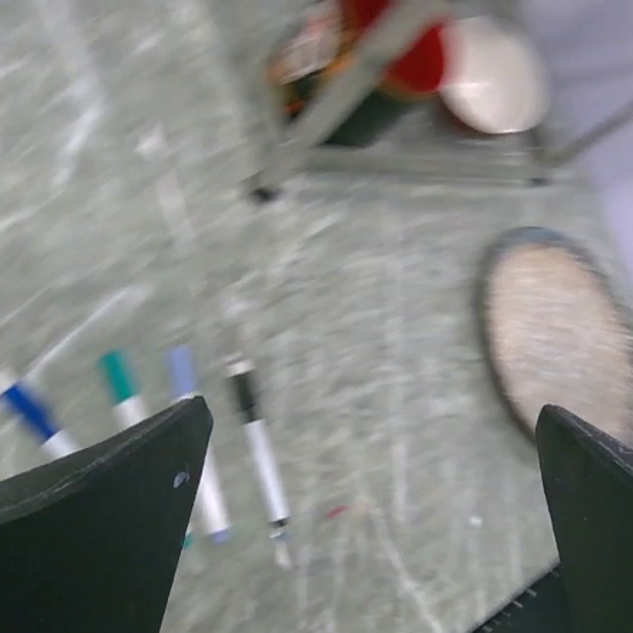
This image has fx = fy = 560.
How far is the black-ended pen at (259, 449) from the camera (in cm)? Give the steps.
Physical span ≈ 14.1 cm
Opposite edges: (237, 359), (289, 567)
Apparent span = √((289 − 237)² + (567 − 359)²) = 214 px
Distance = focal length × physical span ÷ apparent span = 560 × 14.1 ÷ 214 = 36.9 cm
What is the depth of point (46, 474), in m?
0.093
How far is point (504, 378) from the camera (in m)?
0.528
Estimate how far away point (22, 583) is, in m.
0.075
